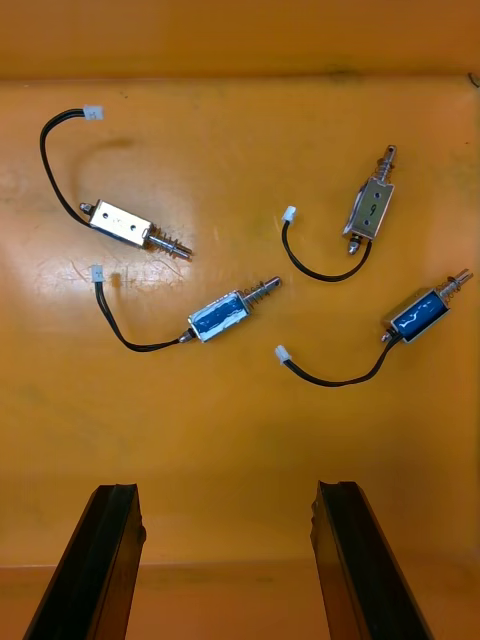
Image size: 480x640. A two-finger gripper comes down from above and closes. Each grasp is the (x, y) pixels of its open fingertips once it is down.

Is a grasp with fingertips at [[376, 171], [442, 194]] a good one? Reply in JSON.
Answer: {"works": false, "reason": "finger_hits_object"}

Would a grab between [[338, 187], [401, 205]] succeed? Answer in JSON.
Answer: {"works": true}

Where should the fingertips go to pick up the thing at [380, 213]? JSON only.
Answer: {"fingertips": [[331, 200], [398, 221]]}

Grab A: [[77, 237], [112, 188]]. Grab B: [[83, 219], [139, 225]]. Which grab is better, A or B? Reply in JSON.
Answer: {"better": "A", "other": "too_narrow"}

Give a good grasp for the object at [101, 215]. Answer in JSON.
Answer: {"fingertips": [[101, 248], [121, 195]]}

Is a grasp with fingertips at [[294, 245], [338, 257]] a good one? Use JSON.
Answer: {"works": false, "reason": "misses"}

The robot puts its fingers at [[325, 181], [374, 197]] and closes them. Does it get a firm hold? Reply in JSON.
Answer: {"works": false, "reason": "misses"}

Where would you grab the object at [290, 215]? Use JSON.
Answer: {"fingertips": [[257, 223], [308, 237]]}

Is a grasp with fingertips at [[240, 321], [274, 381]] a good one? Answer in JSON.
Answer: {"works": false, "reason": "finger_hits_object"}

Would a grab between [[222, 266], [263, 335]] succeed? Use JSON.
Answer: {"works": true}

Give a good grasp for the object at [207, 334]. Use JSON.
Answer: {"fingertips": [[219, 274], [254, 334]]}

